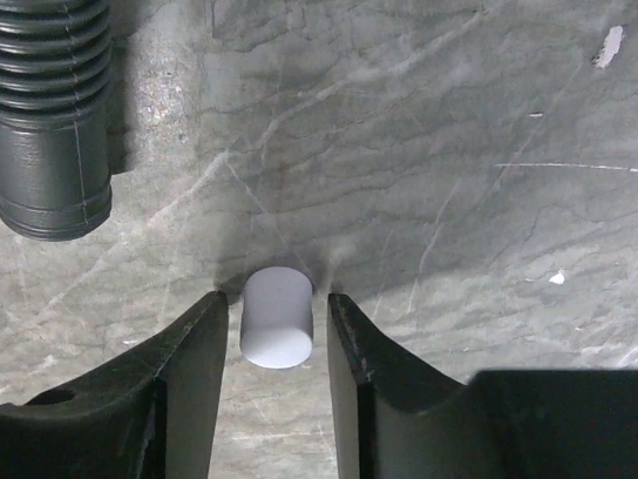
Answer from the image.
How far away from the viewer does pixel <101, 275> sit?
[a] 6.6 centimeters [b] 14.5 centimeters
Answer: [b] 14.5 centimeters
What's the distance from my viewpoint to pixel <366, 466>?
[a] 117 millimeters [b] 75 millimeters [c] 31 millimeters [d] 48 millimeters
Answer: [b] 75 millimeters
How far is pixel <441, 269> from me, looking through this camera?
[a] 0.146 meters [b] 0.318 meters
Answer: [a] 0.146 meters
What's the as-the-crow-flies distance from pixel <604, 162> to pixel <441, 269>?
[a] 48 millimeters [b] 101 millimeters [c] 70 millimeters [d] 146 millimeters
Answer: [a] 48 millimeters
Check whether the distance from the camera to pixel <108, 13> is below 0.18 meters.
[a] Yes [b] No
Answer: [a] Yes
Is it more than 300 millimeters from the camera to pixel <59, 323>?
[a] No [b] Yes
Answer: [a] No
